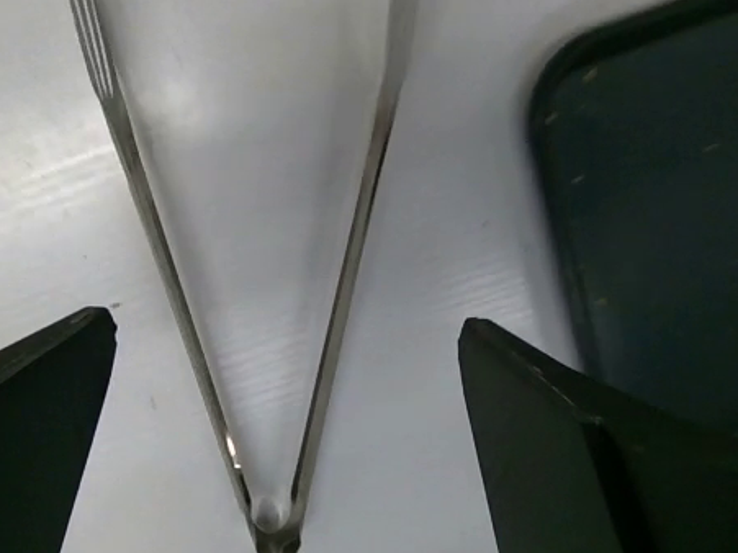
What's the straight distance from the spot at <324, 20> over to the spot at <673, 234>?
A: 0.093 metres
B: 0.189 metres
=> B
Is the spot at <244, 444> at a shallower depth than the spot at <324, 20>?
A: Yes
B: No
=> B
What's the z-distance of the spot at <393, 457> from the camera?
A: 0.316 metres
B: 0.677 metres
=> A
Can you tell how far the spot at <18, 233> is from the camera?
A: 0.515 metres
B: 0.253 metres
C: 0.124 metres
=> B
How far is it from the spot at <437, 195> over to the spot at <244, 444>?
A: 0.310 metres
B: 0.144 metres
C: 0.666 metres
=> B
